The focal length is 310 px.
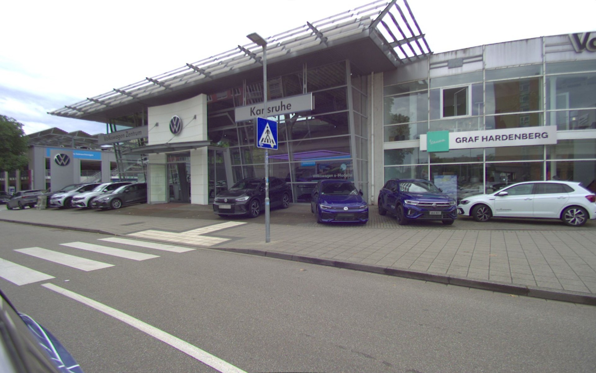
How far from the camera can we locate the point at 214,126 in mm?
20992

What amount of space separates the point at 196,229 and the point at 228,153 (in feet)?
29.4

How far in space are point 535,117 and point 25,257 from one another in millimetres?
20586

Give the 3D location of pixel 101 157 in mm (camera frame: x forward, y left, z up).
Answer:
(48866, 30239, 4228)

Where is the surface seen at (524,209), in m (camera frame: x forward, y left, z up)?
(10.37, -7.74, -0.79)

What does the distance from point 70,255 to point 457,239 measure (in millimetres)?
9328

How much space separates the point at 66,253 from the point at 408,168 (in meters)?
16.2

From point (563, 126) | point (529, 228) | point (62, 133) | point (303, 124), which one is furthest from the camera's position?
point (62, 133)

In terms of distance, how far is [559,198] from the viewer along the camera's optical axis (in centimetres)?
988

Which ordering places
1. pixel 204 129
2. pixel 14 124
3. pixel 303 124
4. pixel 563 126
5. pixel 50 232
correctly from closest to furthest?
1. pixel 50 232
2. pixel 563 126
3. pixel 204 129
4. pixel 303 124
5. pixel 14 124

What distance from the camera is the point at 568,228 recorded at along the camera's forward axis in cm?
919

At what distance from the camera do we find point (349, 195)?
10872 millimetres

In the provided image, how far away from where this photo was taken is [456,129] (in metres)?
15.1

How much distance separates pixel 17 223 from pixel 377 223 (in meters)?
17.3

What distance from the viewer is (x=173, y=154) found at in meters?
19.3

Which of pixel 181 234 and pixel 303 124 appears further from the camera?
pixel 303 124

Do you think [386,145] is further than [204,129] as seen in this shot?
No

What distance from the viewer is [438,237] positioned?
7979mm

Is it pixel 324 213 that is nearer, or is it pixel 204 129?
pixel 324 213

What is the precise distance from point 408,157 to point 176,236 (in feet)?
44.2

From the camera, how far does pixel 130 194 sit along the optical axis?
66.0 feet

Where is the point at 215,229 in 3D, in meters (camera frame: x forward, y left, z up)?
(10.61, 2.68, -1.47)

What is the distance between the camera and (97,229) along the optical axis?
1144 cm
